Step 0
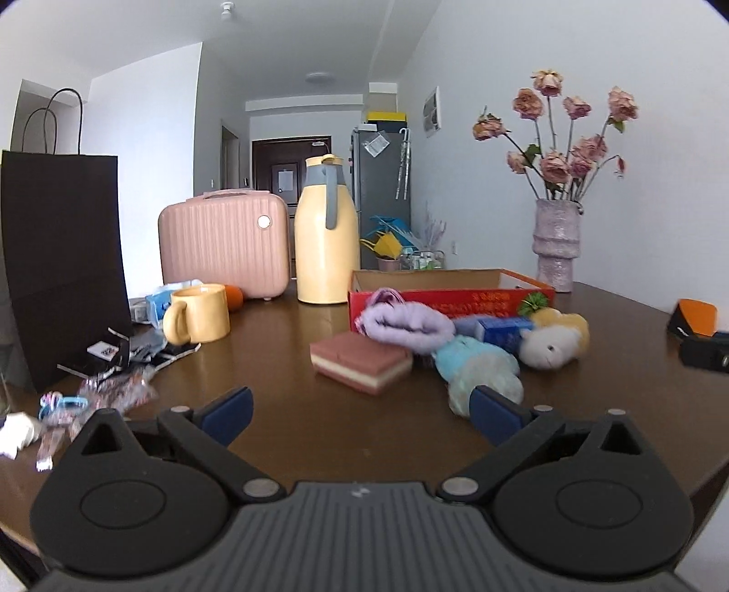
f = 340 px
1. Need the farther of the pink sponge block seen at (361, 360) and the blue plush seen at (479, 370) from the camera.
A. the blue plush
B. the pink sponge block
B
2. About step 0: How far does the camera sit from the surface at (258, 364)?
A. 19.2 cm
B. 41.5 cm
B
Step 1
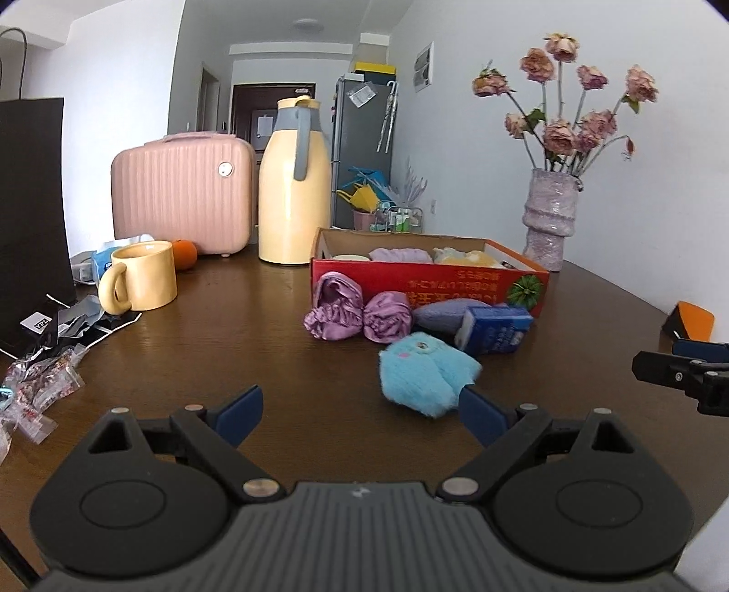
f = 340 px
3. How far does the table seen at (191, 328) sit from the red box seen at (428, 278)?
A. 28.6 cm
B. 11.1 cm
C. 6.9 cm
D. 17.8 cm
A
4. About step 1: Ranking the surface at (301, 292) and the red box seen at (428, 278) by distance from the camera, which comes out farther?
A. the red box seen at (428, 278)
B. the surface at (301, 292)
B
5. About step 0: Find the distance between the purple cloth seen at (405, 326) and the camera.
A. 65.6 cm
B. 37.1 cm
B
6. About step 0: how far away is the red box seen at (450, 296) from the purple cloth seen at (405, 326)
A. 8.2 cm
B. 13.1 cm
B
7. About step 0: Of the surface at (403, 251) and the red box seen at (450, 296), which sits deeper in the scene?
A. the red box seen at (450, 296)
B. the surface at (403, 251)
B
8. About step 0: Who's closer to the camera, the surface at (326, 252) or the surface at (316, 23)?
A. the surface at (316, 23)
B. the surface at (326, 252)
B
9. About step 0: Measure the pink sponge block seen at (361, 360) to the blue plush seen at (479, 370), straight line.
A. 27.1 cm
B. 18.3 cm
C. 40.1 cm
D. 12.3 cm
D
